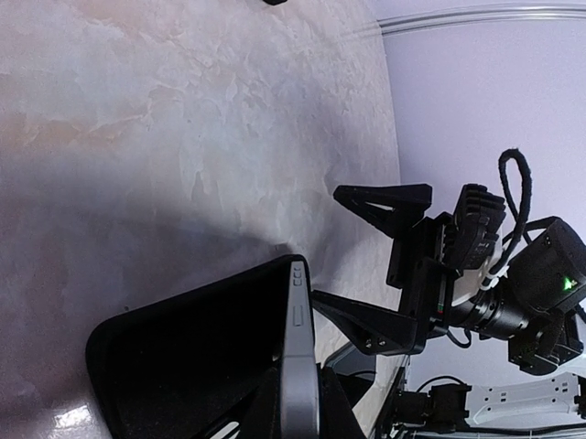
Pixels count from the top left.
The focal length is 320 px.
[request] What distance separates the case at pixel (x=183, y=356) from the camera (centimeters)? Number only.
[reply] 10.2
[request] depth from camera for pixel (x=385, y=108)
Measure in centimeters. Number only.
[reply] 52.6
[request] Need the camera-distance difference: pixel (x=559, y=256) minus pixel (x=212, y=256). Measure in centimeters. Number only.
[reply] 2.4
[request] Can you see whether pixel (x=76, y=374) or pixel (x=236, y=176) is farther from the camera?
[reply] pixel (x=236, y=176)
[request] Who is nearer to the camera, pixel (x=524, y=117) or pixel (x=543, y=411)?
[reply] pixel (x=543, y=411)
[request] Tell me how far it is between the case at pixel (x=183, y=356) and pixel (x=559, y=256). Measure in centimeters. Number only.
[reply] 23.8
